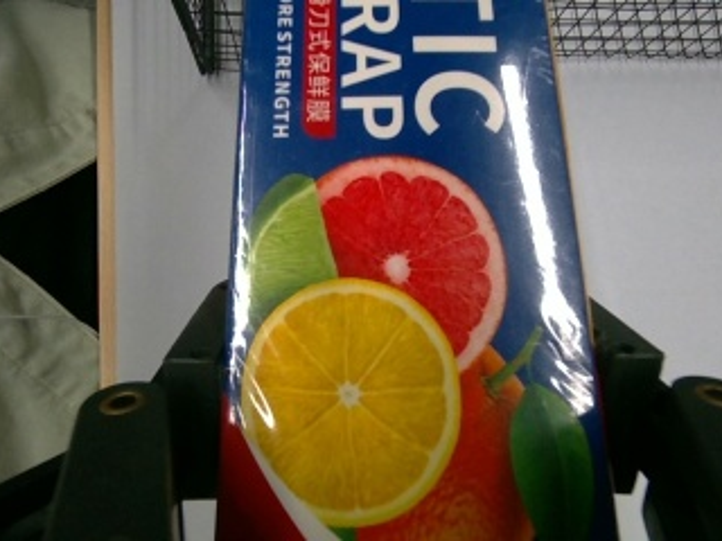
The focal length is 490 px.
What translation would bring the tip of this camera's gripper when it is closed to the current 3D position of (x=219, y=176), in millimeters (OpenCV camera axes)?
(-85, -59, 161)

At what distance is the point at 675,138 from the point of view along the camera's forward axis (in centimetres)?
30.2

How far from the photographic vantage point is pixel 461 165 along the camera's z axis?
0.251ft

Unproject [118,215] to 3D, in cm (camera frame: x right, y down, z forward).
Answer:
(-13.4, -3.1, 26.6)

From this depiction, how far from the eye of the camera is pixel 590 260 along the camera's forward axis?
28.5cm

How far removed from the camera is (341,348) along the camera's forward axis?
0.069 m

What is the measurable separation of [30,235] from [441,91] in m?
0.285

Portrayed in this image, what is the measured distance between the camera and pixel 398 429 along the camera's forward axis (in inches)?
2.64

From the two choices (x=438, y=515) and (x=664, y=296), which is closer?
(x=438, y=515)

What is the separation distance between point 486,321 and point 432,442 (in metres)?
0.019

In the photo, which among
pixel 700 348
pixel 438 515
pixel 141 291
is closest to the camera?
pixel 438 515

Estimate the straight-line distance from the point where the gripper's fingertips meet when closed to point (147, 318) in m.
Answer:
0.190

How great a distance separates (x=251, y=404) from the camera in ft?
0.222

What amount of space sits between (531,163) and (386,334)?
0.035m

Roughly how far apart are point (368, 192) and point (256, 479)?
0.044 m

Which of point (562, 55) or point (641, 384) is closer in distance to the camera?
point (641, 384)

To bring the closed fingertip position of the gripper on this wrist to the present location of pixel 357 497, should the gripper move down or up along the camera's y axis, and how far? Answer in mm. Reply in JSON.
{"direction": "down", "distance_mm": 24}

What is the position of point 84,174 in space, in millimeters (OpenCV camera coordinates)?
(-174, -61, 302)

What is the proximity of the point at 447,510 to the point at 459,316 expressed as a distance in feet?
0.085

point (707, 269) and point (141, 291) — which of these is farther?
point (707, 269)

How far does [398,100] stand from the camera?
3.11 inches

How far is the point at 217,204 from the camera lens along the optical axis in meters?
0.271

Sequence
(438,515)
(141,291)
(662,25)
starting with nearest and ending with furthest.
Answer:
(438,515)
(141,291)
(662,25)

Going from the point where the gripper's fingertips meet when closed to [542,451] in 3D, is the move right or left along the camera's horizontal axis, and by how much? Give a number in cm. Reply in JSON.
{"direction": "right", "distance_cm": 1.9}

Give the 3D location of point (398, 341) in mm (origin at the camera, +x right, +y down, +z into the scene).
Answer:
(5, 10, 70)

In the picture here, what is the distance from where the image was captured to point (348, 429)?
6.7 cm

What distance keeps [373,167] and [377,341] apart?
0.088ft
